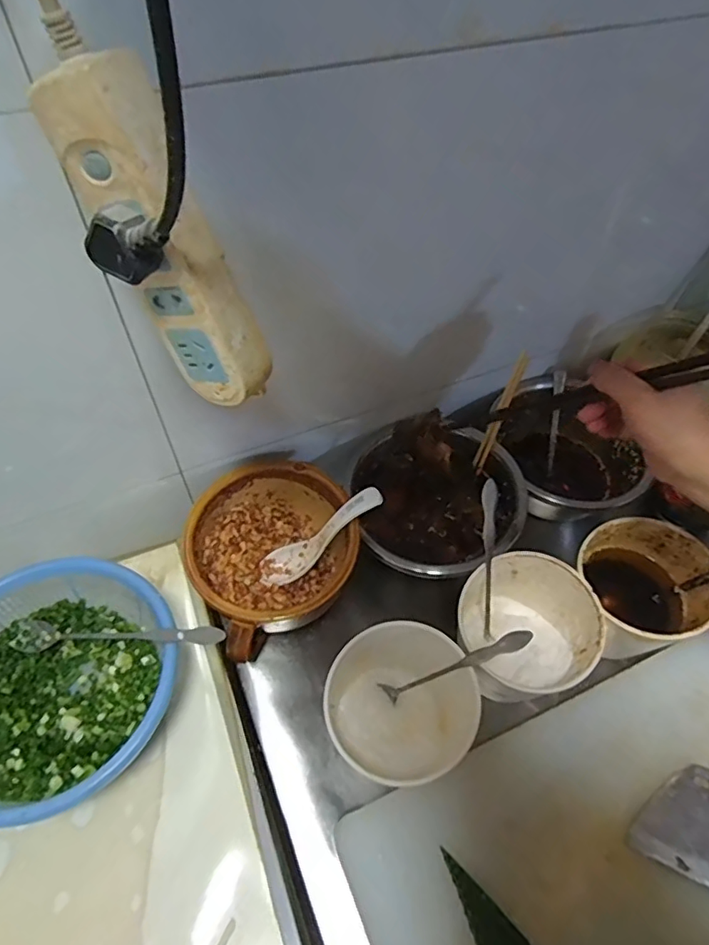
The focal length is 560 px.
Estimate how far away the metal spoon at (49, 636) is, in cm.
43.0
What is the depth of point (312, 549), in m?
0.50
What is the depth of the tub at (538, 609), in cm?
48.7
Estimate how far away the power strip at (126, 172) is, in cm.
28.0
